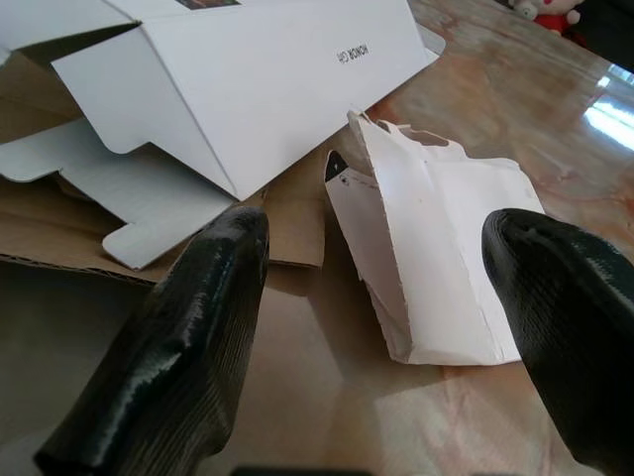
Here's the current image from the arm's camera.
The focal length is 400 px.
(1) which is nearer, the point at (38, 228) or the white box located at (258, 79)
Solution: the point at (38, 228)
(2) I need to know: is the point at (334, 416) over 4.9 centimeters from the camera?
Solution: yes
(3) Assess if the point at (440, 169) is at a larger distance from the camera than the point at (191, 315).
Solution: yes
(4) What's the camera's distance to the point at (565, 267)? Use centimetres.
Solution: 6.6 centimeters
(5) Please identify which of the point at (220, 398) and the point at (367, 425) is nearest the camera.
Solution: the point at (220, 398)
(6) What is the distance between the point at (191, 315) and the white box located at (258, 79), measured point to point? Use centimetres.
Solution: 10.1 centimeters
